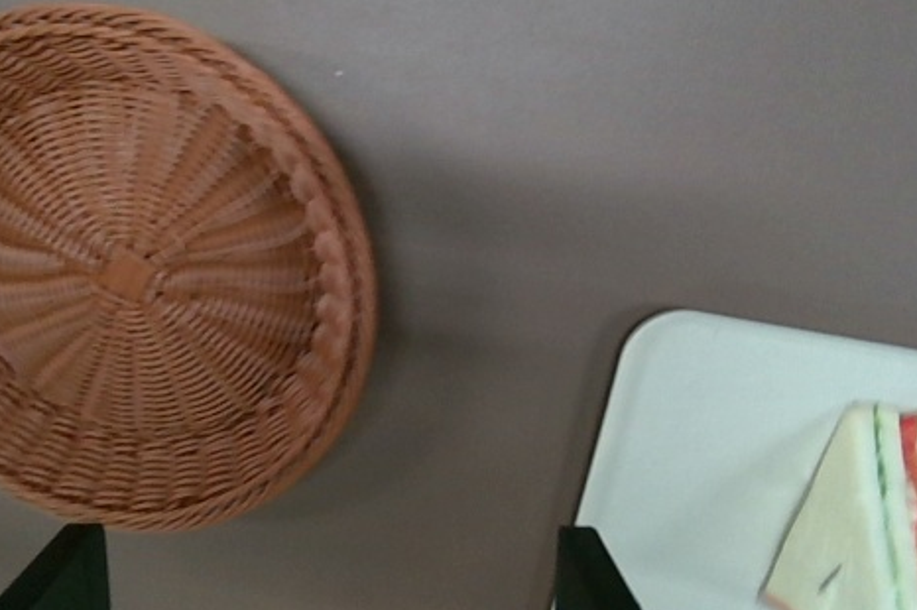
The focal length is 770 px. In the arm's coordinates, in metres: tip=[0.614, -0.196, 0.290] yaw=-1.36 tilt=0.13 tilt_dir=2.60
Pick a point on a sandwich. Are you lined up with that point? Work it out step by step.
Sandwich: pixel (872, 534)
Spot straight below the gripper: (416, 250)
Error right in the picture ≈ 0.247 m
Error up in the picture ≈ -0.140 m
Picture right, in the arm's axes = (cos(yaw), sin(yaw)) = (cos(-1.36), sin(-1.36)) = (0.209, -0.978)
Picture up, in the arm's axes = (-sin(yaw), cos(yaw)) = (0.978, 0.209)
Move = error right × picture right + error up × picture up = 0.247 × (0.209, -0.978) + (-0.140) × (0.978, 0.209) = (-0.085, -0.271) m
New position = tip + move = (0.614, -0.196) + (-0.085, -0.271) = (0.529, -0.467) m
Distance to move = √((-0.085)² + (-0.271)²) = 0.284 m
Lined up (within 0.02 m)? 0.284 ≥ 0.02, so no
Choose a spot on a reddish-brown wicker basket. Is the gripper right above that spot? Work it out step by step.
Reddish-brown wicker basket: pixel (113, 258)
Spot straight below the gripper: (416, 250)
Error right in the picture ≈ -0.177 m
Error up in the picture ≈ -0.005 m
Picture right, in the arm's axes = (cos(yaw), sin(yaw)) = (cos(-1.36), sin(-1.36)) = (0.209, -0.978)
Picture up, in the arm's axes = (-sin(yaw), cos(yaw)) = (0.978, 0.209)
Move = error right × picture right + error up × picture up = -0.177 × (0.209, -0.978) + (-0.005) × (0.978, 0.209) = (-0.042, 0.172) m
New position = tip + move = (0.614, -0.196) + (-0.042, 0.172) = (0.572, -0.024) m
Distance to move = √((-0.042)² + 0.172²) = 0.177 m
Lined up (within 0.02 m)? 0.177 ≥ 0.02, so no
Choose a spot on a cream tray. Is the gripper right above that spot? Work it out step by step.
Cream tray: pixel (687, 420)
Spot straight below the gripper: (416, 250)
Error right in the picture ≈ 0.162 m
Error up in the picture ≈ -0.102 m
Picture right, in the arm's axes = (cos(yaw), sin(yaw)) = (cos(-1.36), sin(-1.36)) = (0.209, -0.978)
Picture up, in the arm's axes = (-sin(yaw), cos(yaw)) = (0.978, 0.209)
Move = error right × picture right + error up × picture up = 0.162 × (0.209, -0.978) + (-0.102) × (0.978, 0.209) = (-0.066, -0.180) m
New position = tip + move = (0.614, -0.196) + (-0.066, -0.180) = (0.548, -0.376) m
Distance to move = √((-0.066)² + (-0.180)²) = 0.192 m
Lined up (within 0.02 m)? 0.192 ≥ 0.02, so no
